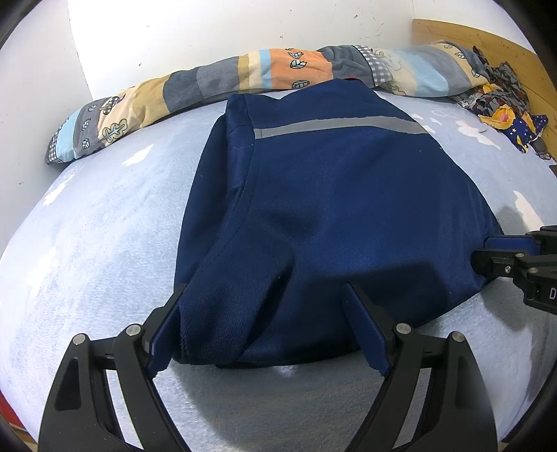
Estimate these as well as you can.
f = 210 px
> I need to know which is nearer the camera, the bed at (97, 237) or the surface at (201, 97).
Going with the bed at (97, 237).
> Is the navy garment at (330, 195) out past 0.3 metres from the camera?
no
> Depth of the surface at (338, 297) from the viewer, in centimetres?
Maybe 10.4 centimetres.
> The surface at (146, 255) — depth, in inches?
Estimated at 6.6 inches.
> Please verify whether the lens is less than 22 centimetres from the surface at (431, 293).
yes
